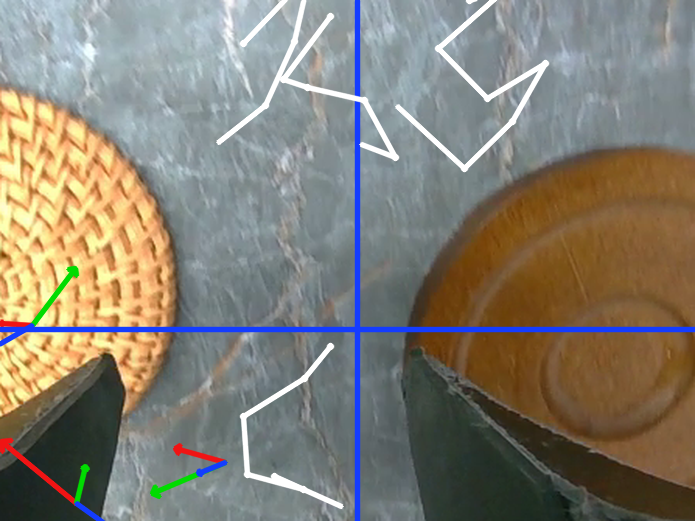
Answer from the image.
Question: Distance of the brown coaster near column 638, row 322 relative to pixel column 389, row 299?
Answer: Somewhere around 2.5 inches.

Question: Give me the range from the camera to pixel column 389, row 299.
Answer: I'd say 7.0 inches.

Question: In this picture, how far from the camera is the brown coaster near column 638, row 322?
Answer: Roughly 7.0 inches from the viewpoint.

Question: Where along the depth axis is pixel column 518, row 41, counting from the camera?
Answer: Estimated at 6.6 inches.

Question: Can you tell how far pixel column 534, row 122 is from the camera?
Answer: 6.8 inches from the camera.

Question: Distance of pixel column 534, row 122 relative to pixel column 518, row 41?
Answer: I get 0.8 inches.

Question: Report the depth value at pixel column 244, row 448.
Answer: Estimated at 7.2 inches.

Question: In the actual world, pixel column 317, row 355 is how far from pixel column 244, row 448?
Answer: 1.3 inches

